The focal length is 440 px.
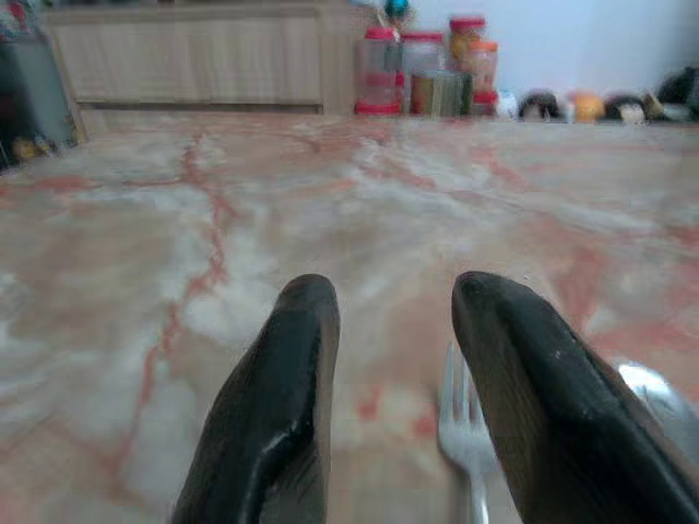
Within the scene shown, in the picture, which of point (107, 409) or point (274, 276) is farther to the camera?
point (274, 276)

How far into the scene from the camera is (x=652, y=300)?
0.236 meters

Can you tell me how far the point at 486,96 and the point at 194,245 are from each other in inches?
40.78

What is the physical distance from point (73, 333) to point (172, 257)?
82mm

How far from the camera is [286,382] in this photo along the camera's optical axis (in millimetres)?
62

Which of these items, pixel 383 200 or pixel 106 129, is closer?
pixel 383 200

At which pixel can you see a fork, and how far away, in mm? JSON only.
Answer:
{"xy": [468, 437], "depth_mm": 161}

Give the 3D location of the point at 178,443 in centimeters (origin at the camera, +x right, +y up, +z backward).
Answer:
(-6.4, -7.1, -16.5)

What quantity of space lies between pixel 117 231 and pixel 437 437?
0.278 meters

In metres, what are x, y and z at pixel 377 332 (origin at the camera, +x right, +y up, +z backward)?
(0.015, -0.038, -0.216)

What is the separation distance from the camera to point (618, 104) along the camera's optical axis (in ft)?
3.867

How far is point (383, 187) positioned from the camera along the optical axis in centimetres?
40.2

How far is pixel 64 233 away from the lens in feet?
1.083

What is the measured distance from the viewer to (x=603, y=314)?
225 millimetres

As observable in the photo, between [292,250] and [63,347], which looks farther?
[292,250]

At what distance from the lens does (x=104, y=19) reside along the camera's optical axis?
0.840 metres

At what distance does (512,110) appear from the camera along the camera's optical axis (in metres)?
1.205

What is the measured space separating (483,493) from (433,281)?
5.17 inches
